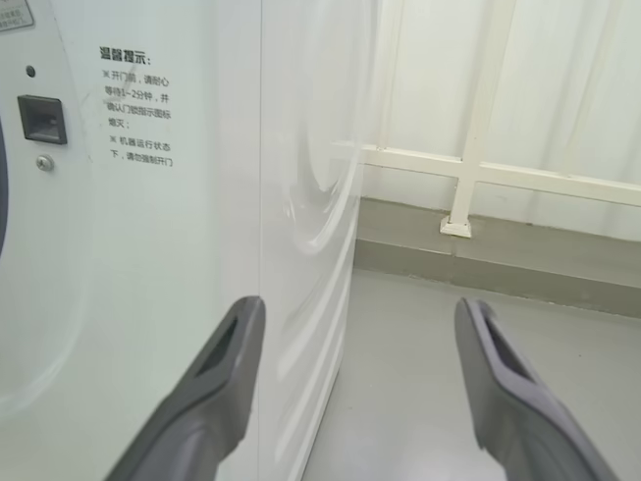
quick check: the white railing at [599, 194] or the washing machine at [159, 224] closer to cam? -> The washing machine is closer.
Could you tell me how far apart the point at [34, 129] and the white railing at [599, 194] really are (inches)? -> Roughly 42.6 inches.
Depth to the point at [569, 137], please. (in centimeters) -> Looks like 102.1 centimeters.
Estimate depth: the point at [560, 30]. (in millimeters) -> Roughly 957 millimeters from the viewpoint.
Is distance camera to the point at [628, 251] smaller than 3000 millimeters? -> Yes
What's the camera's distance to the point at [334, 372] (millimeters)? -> Roughly 747 millimeters.
